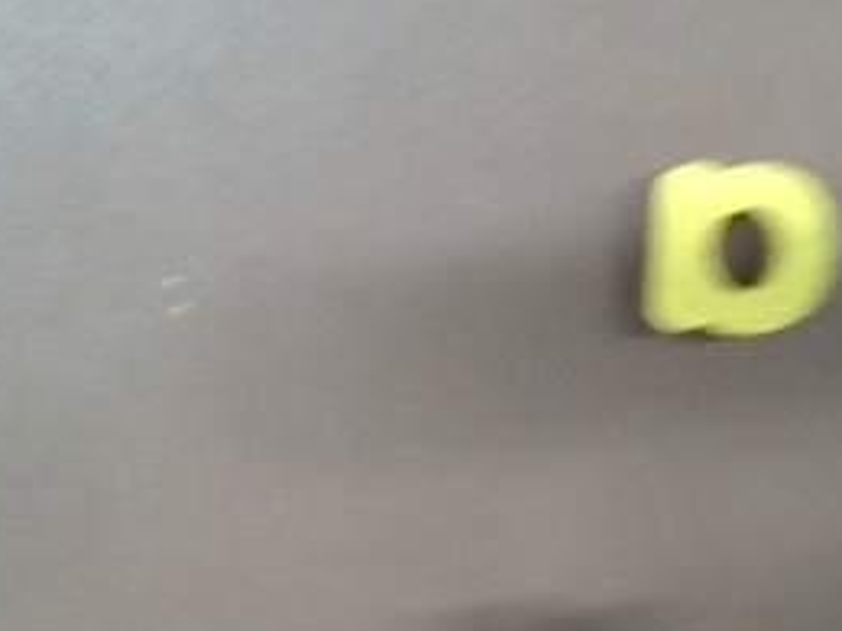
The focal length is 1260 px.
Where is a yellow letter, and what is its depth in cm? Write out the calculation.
Position in the image: (691, 296)
Edges: (649, 249), (840, 249)
Span in the image = 840 - 649 = 191 px
Real span ≈ 2.8 cm
Depth = focal length × real span / span in the image = 1260 × 2.8 / 191 = 18.5 cm
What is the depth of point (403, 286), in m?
0.190
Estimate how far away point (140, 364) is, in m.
0.194
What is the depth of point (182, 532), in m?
0.199
